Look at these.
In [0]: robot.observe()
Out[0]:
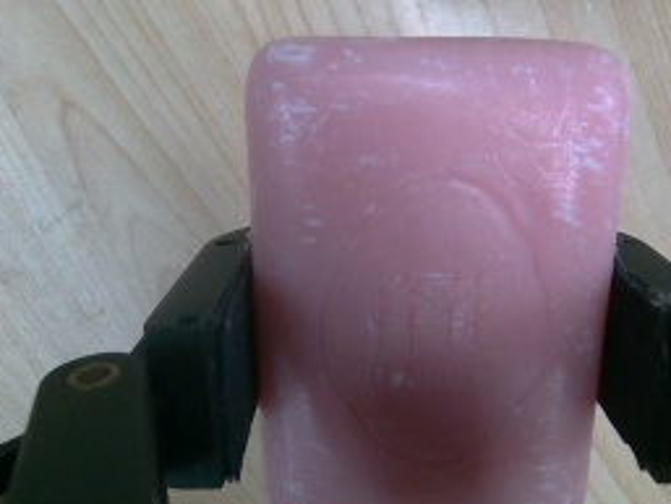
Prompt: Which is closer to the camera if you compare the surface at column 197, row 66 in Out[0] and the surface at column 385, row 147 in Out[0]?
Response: The surface at column 385, row 147 in Out[0]

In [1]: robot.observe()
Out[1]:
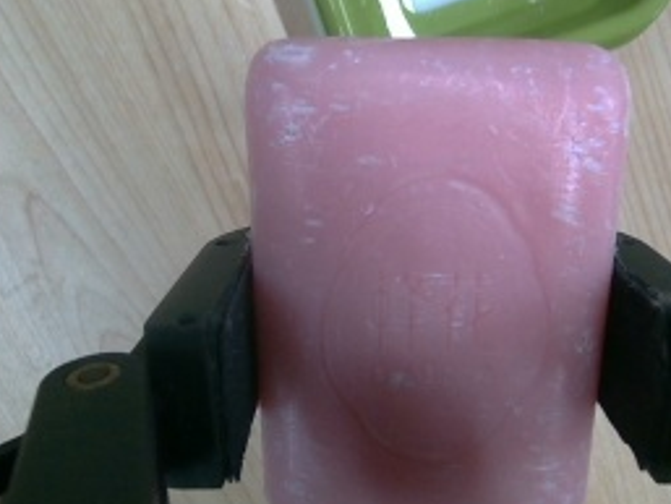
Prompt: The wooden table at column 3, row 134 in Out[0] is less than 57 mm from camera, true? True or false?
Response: False

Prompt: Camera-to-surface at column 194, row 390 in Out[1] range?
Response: 67 mm

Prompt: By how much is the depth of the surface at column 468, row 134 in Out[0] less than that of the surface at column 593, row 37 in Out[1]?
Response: 71 mm

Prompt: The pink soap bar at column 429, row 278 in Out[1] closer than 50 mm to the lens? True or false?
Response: False

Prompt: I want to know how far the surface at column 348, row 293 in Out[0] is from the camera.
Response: 69 mm

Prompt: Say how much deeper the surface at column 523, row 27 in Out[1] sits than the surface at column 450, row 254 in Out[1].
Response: 86 mm

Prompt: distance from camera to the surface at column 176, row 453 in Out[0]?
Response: 69 mm

